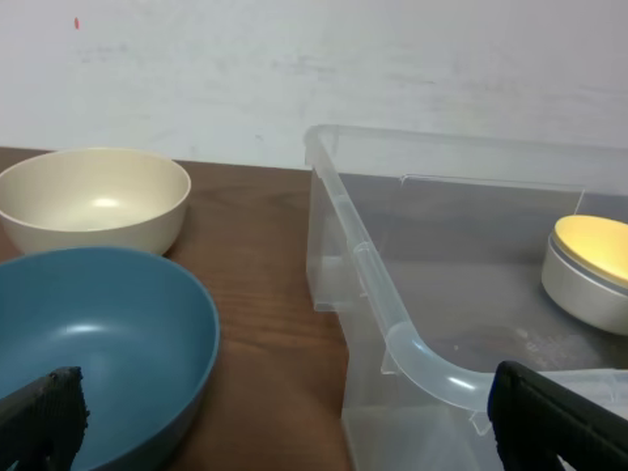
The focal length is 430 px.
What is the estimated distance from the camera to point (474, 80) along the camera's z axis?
56.1cm

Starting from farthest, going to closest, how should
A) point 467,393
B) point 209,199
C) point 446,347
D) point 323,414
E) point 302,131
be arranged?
1. point 302,131
2. point 209,199
3. point 446,347
4. point 323,414
5. point 467,393

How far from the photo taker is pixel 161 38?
0.49 meters

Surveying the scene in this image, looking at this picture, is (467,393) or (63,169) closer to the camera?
(467,393)

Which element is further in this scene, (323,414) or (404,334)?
(323,414)

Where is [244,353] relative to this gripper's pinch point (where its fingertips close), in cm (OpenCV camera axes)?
(-4.2, 5.2, 21.2)

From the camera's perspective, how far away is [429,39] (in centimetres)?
52.9

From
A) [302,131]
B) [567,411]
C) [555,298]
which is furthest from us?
[302,131]

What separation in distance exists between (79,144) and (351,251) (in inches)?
19.59

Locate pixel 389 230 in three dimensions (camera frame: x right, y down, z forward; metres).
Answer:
(0.072, -0.004, 0.420)

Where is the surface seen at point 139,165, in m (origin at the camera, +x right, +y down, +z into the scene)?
(-0.177, -0.071, 0.416)

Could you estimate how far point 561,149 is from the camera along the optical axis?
1.320 ft

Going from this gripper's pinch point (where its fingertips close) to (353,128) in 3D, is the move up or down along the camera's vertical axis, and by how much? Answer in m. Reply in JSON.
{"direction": "up", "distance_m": 0.124}

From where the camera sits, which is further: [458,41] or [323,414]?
[458,41]

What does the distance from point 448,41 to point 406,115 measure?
99mm

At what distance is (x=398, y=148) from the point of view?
1.224 ft

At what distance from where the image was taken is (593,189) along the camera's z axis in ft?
1.39

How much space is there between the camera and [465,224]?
16.97 inches

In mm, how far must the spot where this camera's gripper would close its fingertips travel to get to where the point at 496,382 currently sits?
49

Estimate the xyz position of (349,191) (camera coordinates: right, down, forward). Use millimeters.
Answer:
(31, -39, 385)

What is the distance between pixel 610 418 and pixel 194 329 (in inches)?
8.88

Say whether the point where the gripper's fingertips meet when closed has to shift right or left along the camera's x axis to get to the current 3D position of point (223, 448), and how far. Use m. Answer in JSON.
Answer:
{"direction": "left", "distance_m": 0.044}

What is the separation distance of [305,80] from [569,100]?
35.2 centimetres

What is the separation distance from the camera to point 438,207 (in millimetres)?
414

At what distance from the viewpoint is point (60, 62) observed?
0.49 metres

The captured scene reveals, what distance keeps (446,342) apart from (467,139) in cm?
17.8

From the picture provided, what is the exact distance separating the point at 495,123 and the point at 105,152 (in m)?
0.49
